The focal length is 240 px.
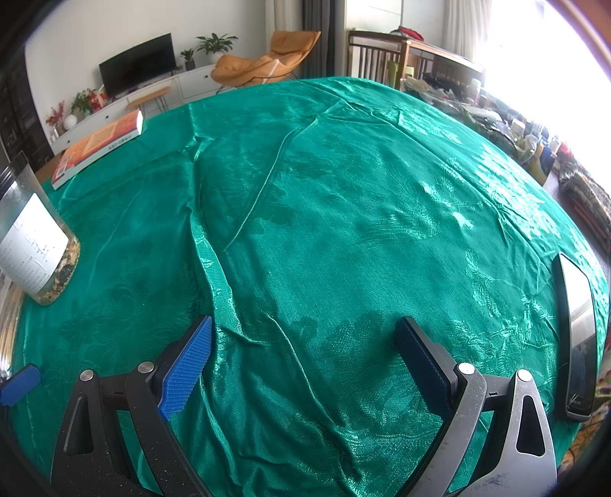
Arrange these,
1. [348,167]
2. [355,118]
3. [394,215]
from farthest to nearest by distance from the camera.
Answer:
[355,118], [348,167], [394,215]

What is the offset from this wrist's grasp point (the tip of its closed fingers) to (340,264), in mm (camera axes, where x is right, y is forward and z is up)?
(22, 13, 30)

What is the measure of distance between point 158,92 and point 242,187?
2.62m

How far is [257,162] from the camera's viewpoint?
210 millimetres

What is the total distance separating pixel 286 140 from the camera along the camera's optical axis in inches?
9.32

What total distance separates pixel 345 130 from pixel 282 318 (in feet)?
0.77

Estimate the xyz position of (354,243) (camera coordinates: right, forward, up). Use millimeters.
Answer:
(34, 152, 7)

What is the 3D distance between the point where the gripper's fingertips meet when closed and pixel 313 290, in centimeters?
1.7

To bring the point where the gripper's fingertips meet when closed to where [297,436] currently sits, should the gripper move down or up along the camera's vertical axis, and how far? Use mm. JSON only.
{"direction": "down", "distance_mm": 46}

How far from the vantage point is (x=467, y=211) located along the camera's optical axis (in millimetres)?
173

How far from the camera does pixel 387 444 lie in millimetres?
79

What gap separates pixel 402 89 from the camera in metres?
0.62

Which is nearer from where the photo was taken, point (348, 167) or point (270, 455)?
point (270, 455)

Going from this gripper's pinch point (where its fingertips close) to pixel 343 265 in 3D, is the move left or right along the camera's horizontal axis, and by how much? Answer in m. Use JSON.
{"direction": "right", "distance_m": 0.024}

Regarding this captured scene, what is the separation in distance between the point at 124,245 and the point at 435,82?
0.91 metres

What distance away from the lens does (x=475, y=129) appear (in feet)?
1.37

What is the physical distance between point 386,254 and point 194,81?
280.5 centimetres

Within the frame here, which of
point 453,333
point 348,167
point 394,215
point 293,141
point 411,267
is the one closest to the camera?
point 453,333

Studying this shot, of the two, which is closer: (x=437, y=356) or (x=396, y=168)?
(x=437, y=356)

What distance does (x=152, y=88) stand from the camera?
1671mm

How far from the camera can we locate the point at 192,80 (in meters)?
1.84

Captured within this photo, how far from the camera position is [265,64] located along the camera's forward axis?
49.79 inches

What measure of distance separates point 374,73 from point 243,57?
4.828 feet

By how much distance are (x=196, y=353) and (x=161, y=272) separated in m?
0.07

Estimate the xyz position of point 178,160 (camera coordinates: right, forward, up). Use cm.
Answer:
(-14.0, 22.5, 10.5)

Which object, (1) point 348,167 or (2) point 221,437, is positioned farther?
(1) point 348,167

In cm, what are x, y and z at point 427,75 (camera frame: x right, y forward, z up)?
(43.5, 56.0, 62.1)
